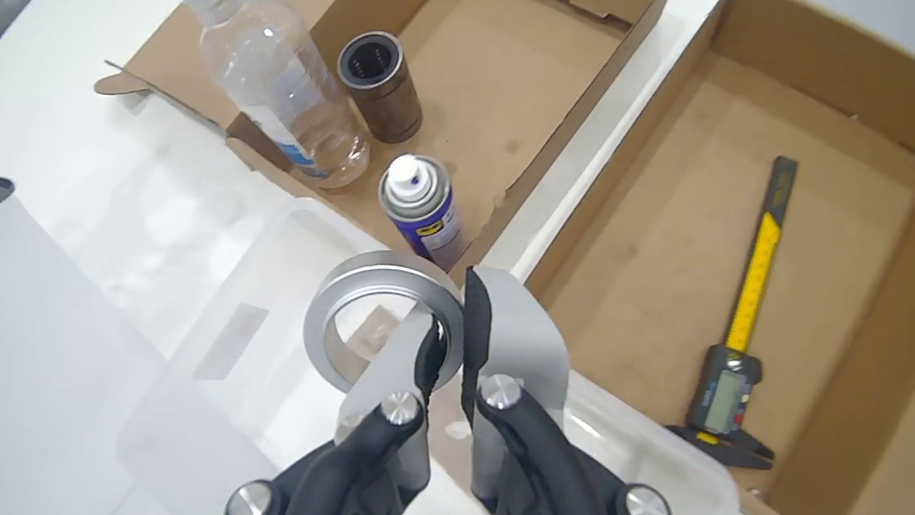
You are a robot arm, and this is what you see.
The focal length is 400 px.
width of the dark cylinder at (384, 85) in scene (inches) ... 2
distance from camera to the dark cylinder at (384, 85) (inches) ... 11
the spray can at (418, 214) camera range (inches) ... 9
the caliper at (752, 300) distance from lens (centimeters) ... 27
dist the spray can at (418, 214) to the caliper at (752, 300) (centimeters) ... 24
